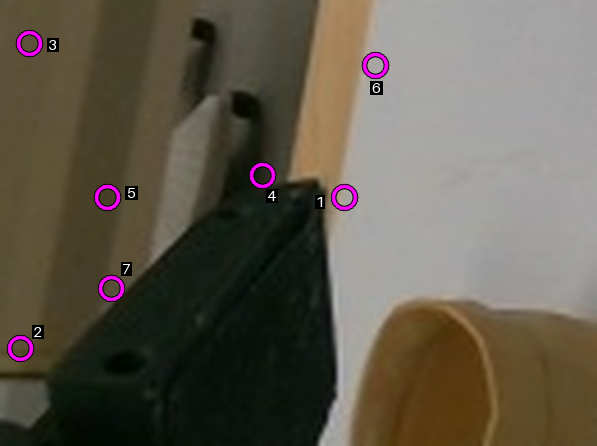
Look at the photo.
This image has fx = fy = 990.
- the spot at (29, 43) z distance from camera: 1.5m
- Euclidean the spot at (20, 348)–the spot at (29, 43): 0.4m
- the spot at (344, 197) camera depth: 0.5m
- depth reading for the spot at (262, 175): 2.0m
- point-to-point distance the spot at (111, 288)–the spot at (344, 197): 1.1m
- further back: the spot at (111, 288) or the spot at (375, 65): The spot at (111, 288)
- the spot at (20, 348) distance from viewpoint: 1.5m
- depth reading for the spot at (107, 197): 1.5m
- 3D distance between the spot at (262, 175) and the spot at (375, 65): 1.5m
